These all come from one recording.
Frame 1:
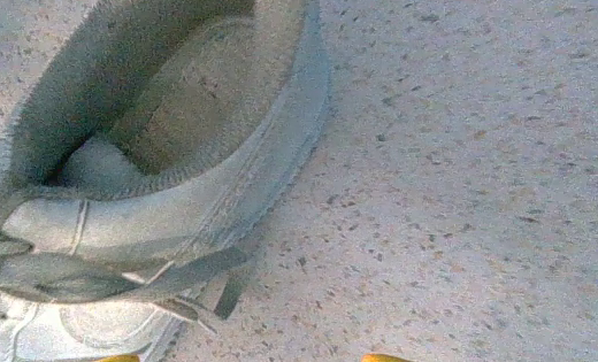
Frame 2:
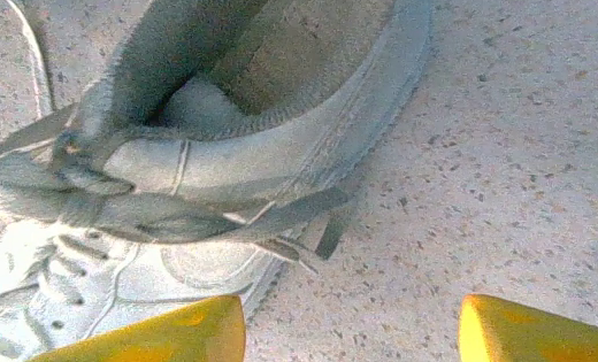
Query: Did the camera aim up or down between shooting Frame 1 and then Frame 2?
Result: down
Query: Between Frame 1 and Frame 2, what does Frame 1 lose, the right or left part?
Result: left
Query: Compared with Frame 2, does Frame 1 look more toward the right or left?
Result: right
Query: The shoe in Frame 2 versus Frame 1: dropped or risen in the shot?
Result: risen
